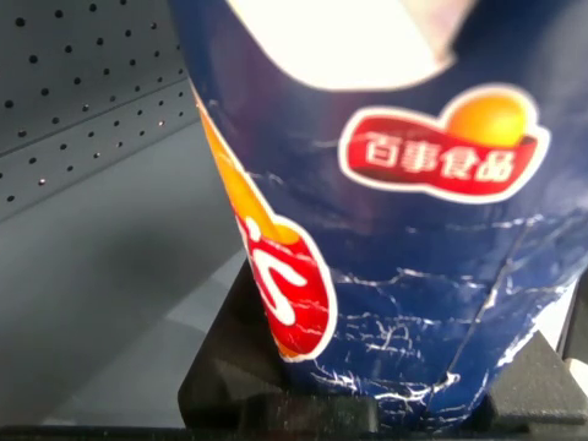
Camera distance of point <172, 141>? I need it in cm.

~43.4 cm.

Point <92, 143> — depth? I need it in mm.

~362 mm.

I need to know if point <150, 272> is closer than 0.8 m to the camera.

Yes.

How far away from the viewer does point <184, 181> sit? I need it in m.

~0.399 m.

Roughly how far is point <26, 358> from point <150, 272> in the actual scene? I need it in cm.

~9.4 cm.

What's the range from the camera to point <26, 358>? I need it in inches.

~10.6 in.

